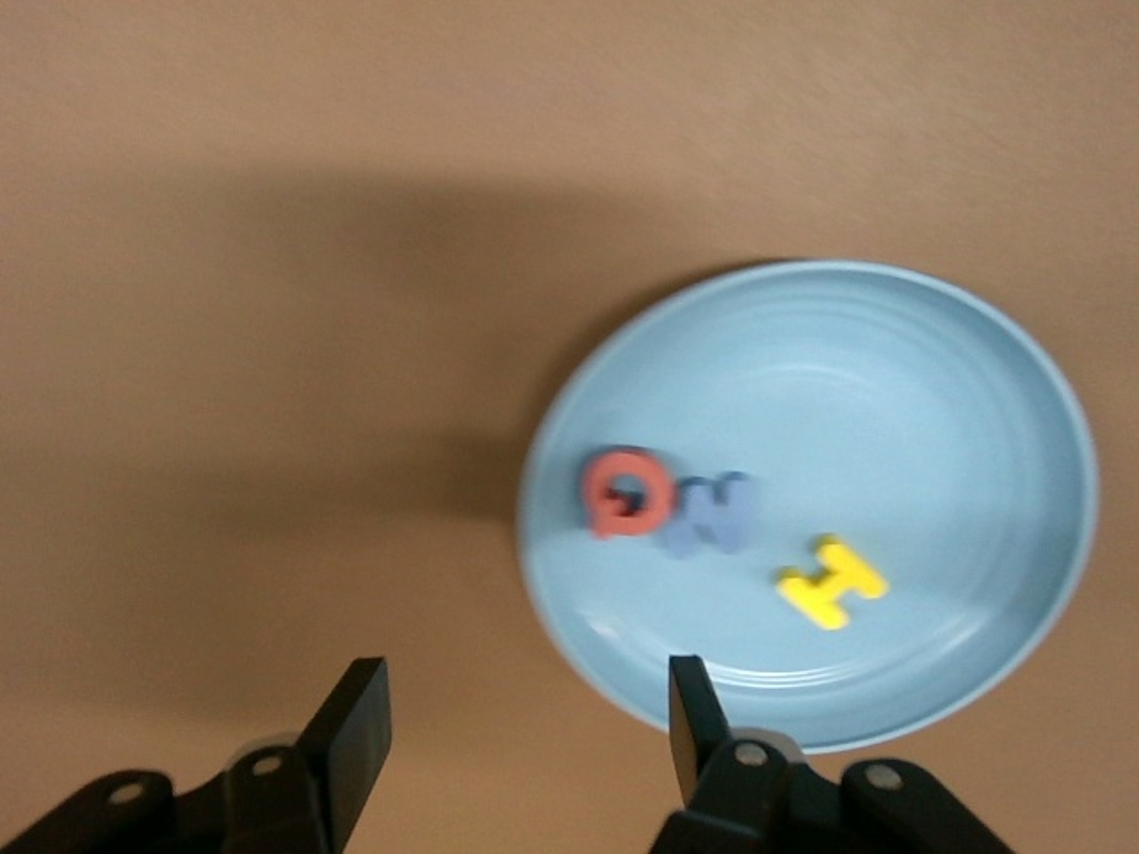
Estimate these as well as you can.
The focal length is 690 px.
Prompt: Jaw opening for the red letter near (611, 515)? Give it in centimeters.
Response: 3.4

